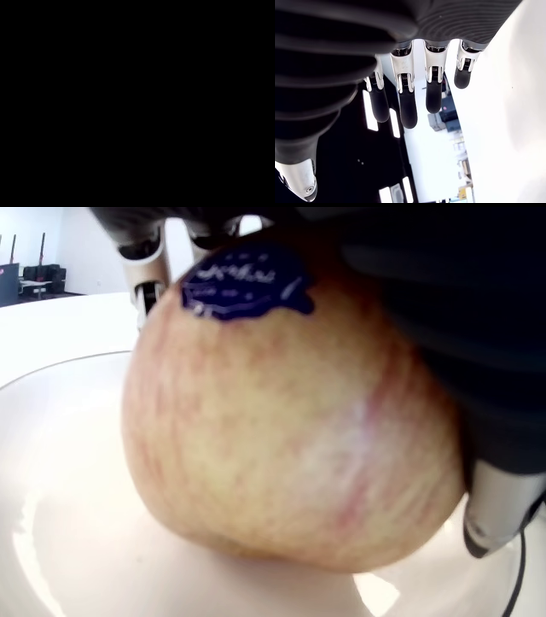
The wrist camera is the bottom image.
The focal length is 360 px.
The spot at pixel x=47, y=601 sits 0.068 m from the camera.
